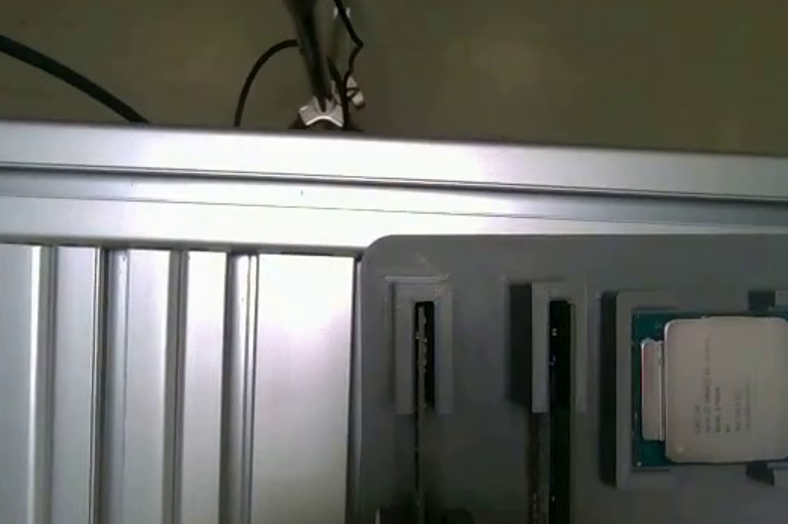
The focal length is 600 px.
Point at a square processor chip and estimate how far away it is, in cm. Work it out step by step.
Location: (720, 392)
Edge pixels: (721, 315), (724, 462)
Size in the image = sqrt((724 - 721)**2 + (462 - 315)**2) = 147 px
Actual size ~ 4.3 cm
Depth = focal length * actual size / size in the image = 600 * 4.3 / 147 = 17.6 cm
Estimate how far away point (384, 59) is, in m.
1.05
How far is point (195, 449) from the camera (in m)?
0.18
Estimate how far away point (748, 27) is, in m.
1.08
